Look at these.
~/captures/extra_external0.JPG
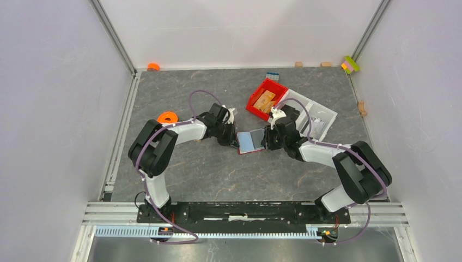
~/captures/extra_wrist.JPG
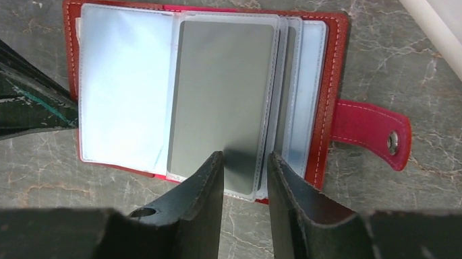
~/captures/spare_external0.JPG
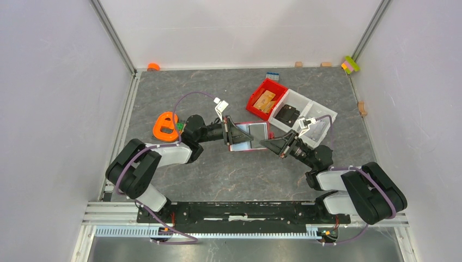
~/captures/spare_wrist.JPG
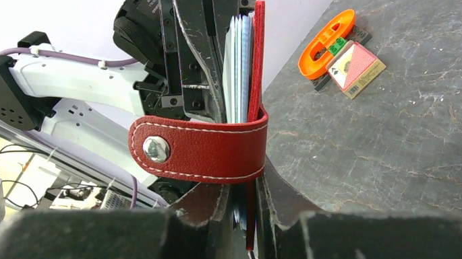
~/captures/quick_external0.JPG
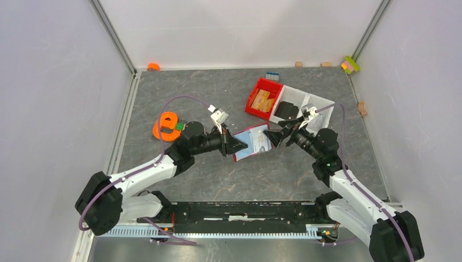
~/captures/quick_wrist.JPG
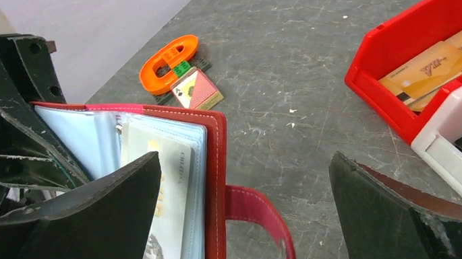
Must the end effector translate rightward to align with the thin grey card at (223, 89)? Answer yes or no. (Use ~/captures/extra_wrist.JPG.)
no
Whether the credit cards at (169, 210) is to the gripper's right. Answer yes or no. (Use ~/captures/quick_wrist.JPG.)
no
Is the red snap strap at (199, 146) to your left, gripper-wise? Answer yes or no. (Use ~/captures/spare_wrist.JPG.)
yes
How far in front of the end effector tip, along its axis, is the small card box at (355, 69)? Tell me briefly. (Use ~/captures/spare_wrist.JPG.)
I'd say 9.9 inches.
